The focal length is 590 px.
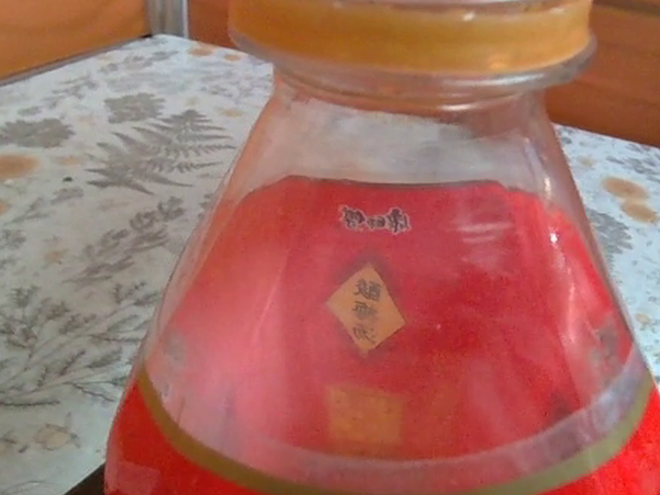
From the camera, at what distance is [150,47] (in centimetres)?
68.8

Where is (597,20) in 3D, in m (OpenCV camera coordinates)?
(0.279, -0.237, 0.582)

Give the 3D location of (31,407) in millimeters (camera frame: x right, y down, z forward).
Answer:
(-126, 68, 264)

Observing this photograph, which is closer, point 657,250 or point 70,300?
point 70,300

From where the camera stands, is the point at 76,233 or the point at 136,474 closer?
the point at 136,474

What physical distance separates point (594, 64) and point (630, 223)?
0.815 ft

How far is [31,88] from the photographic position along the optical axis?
1.816 feet

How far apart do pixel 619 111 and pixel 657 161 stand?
0.326 ft

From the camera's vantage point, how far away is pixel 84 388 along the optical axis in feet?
0.902

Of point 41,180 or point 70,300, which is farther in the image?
point 41,180

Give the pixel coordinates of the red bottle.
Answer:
(395, 353)

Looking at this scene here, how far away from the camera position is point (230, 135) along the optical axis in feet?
1.667

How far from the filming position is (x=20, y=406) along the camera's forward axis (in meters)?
0.265

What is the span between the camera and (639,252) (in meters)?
0.405

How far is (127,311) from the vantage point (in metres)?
0.319

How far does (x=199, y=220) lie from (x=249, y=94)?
235 mm

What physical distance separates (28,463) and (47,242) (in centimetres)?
15.6

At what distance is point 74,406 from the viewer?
26.6 centimetres
